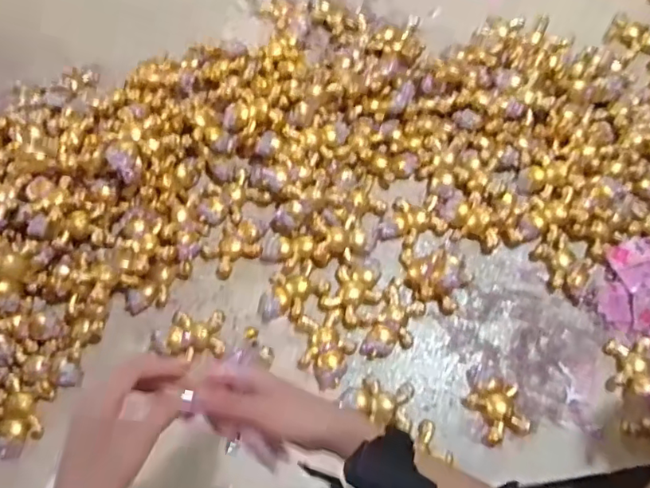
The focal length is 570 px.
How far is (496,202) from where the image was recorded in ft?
3.09

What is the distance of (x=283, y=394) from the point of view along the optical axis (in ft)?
1.58

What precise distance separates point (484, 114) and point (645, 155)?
0.956ft

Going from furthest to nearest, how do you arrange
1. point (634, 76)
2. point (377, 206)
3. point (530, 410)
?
point (634, 76) → point (377, 206) → point (530, 410)

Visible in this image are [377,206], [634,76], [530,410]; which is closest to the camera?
[530,410]

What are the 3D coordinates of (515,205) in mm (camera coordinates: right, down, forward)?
(321, -65, 952)

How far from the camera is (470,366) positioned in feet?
2.83

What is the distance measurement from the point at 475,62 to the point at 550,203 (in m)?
0.30

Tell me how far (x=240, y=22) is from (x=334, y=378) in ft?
2.37

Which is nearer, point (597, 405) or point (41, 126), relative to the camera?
point (597, 405)

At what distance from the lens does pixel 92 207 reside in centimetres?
90.7

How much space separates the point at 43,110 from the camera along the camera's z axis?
98.8 cm

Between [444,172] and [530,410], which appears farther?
[444,172]

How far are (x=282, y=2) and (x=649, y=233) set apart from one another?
0.78 meters

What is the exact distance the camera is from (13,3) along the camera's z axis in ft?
3.54

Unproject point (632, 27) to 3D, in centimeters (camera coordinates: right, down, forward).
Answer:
(59.5, -41.9, 109.5)

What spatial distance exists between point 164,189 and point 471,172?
0.51m

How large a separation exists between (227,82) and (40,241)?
40.1 centimetres

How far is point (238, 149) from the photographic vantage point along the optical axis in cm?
98.3

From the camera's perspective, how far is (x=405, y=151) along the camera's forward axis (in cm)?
97.4

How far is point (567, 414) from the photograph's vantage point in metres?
0.84

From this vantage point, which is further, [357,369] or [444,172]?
[444,172]

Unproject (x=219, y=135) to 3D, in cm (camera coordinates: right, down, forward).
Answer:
(-17.9, -18.3, 96.0)
